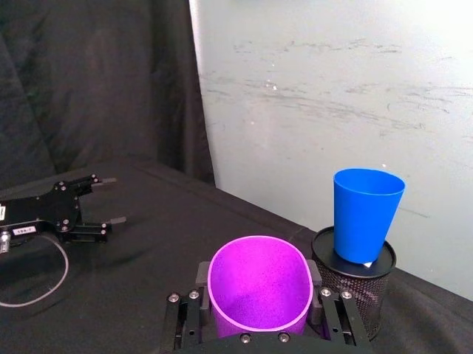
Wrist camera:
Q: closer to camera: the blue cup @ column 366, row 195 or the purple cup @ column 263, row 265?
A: The purple cup
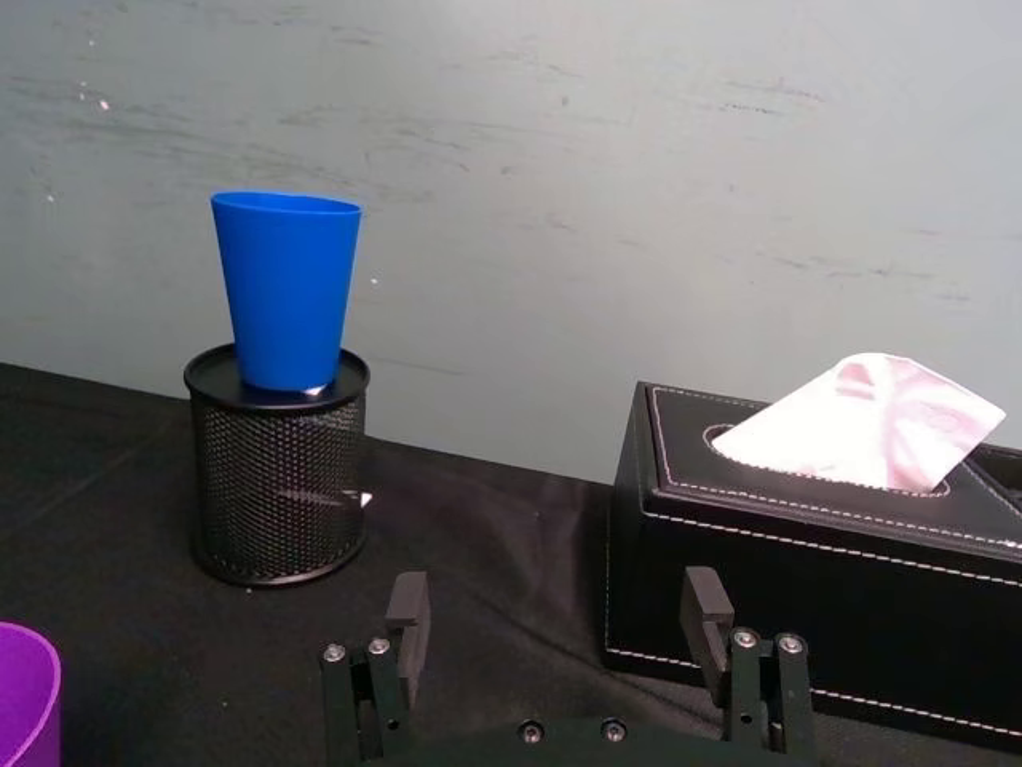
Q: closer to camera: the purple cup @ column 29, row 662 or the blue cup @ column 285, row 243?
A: The purple cup
